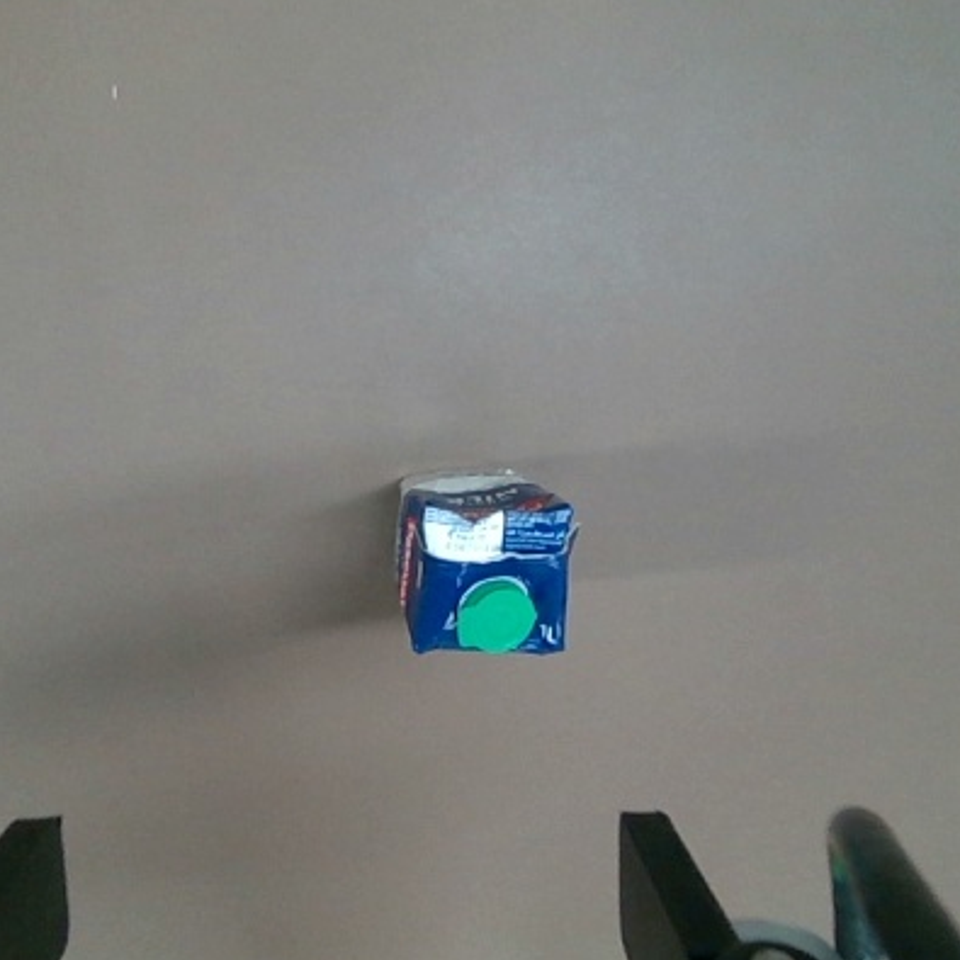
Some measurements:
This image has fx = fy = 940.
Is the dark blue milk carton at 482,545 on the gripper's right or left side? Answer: right
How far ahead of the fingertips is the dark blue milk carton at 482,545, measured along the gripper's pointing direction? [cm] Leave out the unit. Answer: 23.7
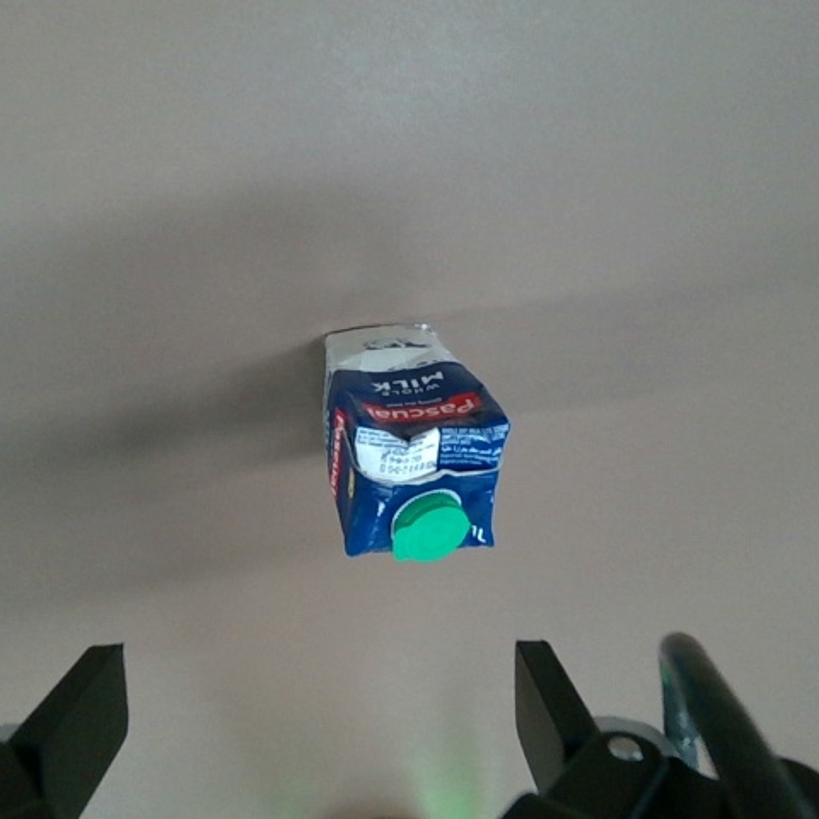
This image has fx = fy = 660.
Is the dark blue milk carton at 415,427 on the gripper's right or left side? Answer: right
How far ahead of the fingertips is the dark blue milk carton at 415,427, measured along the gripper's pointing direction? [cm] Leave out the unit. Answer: 11.8
